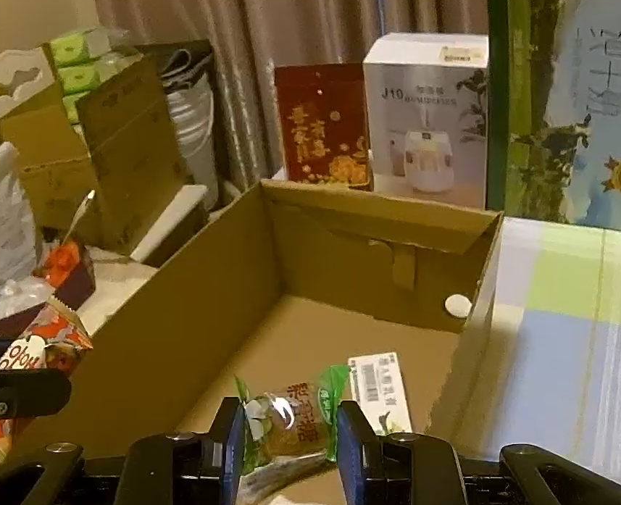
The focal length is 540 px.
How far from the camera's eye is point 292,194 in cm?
46.1

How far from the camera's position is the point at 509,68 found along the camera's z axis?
500 millimetres

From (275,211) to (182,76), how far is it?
110.4 centimetres

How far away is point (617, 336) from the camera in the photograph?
43.3cm

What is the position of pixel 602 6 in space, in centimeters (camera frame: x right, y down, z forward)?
(27.7, -23.6, 42.2)

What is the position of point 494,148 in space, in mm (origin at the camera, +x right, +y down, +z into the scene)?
(200, -115, 560)

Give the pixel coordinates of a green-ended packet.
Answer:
(288, 420)

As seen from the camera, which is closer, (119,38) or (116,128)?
(116,128)

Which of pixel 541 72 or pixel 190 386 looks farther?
pixel 541 72

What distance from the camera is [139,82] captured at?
4.156ft

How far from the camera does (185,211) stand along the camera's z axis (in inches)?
55.72

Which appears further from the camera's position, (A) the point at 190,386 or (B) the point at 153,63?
(B) the point at 153,63

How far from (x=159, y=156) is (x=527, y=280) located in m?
1.099

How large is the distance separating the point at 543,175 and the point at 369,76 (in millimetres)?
218

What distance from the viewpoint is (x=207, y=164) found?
5.515 ft

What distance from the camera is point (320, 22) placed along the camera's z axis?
4.971ft

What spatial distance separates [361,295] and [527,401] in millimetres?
176

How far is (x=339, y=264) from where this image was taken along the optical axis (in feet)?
1.575
